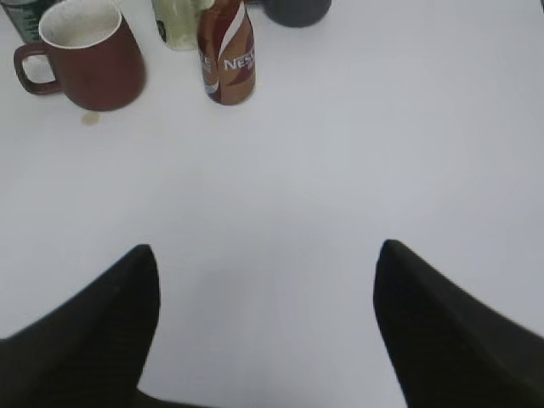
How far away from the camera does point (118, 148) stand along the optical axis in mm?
423

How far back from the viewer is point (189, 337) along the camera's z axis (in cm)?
33.0

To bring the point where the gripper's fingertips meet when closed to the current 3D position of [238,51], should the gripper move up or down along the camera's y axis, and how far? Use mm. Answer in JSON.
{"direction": "up", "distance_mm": 153}

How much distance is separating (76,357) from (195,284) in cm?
28.8

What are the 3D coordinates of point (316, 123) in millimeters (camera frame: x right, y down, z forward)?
(45, -69, 441)

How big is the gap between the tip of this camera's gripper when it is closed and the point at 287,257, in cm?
24.6

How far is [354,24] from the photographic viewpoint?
0.523 meters

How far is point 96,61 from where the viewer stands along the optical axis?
1.277 ft

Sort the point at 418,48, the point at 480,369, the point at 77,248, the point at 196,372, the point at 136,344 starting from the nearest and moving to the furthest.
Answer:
the point at 480,369, the point at 136,344, the point at 196,372, the point at 77,248, the point at 418,48

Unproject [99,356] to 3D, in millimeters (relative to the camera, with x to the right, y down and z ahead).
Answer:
(-34, 32, 81)

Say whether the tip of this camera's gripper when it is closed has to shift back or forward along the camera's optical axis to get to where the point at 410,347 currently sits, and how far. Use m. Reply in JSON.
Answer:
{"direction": "back", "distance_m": 0.022}

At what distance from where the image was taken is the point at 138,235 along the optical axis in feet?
1.227

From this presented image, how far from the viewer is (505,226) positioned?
0.382 meters

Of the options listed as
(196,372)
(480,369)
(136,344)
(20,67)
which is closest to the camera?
(480,369)

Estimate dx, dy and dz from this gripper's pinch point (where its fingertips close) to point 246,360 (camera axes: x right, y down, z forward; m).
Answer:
(-0.019, 0.107, 0.201)

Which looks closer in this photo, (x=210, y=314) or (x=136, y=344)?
(x=136, y=344)

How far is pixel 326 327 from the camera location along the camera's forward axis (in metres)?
0.334

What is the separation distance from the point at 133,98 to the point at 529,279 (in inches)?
16.37

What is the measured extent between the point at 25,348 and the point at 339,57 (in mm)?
474

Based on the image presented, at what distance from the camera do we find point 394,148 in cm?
42.5

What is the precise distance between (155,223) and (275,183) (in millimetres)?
117

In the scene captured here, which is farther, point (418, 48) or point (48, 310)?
point (418, 48)

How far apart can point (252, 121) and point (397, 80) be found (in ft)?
0.570

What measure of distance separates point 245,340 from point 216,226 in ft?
0.337

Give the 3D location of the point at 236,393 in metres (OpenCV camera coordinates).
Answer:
(-0.027, 0.151, 0.310)

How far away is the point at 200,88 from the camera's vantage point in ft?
1.528

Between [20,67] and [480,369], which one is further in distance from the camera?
[20,67]
